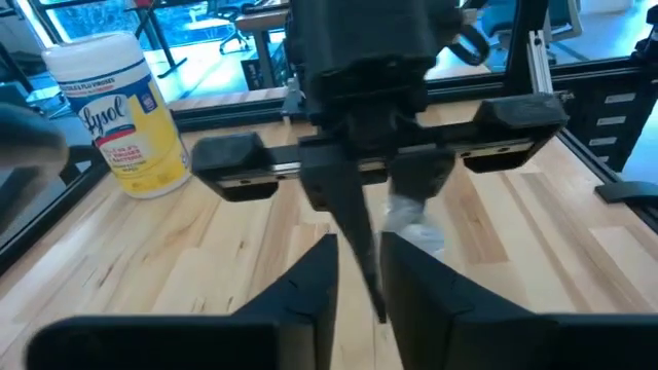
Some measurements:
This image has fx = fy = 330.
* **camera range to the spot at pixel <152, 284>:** 0.356 metres
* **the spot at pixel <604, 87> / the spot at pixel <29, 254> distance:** 0.899 metres
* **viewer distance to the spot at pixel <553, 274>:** 0.296 metres
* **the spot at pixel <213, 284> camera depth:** 0.345 metres
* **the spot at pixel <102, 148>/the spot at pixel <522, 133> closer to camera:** the spot at pixel <522, 133>
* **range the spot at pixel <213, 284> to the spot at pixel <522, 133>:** 0.311 metres
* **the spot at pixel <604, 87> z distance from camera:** 0.556 metres
